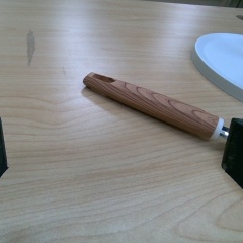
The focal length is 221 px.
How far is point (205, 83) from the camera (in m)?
0.247
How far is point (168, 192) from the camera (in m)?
0.140
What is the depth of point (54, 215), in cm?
12.0
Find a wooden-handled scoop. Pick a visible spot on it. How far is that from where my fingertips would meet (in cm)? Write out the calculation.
Where the fingertips would meet: pixel (110, 125), depth ≈ 11.2 cm
Wooden-handled scoop: pixel (154, 103), depth ≈ 18.0 cm
Forward = object depth - fingertip depth = 18.0 - 11.2 = 6.8 cm
Right of the fingertips ≈ 4.2 cm
Down from the fingertips ≈ -1.7 cm
Straight-line distance = √(forward² + right² + down²) = √(6.8² + 4.2² + (-1.7)²) = 8.2 cm
